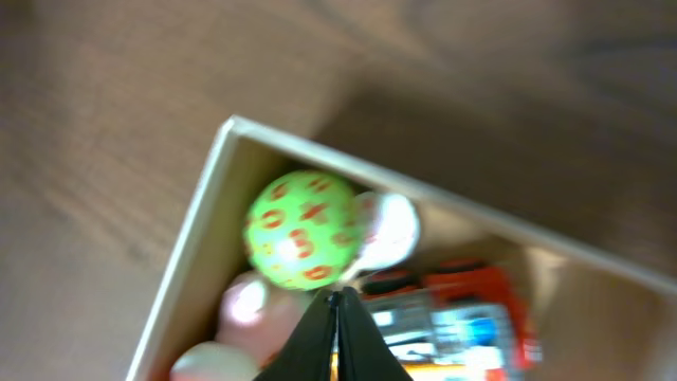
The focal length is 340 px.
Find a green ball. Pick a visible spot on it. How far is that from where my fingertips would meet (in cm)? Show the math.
Where the fingertips would meet: at (334, 315), depth ≈ 9.5 cm
Green ball: at (304, 232), depth ≈ 16.4 cm
Ahead = object depth - fingertip depth = 16.4 - 9.5 = 6.9 cm
Right of the fingertips ≈ -1.5 cm
Down from the fingertips ≈ -1.4 cm
Distance = sqrt(ahead^2 + right^2 + down^2) = sqrt(6.9^2 + (-1.5)^2 + (-1.4)^2) = 7.2 cm
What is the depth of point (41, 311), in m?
0.279
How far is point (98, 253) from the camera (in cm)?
27.2
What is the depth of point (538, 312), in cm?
21.3
